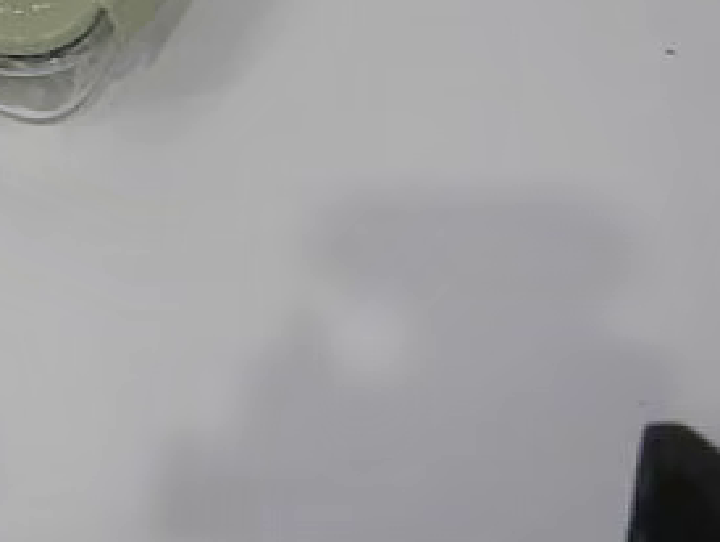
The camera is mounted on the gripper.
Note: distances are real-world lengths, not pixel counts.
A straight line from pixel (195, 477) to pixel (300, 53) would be 168 mm long.
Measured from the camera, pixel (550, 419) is 386 mm away.
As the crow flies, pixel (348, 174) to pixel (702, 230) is 118 mm.
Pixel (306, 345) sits 392 mm from the camera.
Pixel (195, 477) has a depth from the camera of 365 mm.
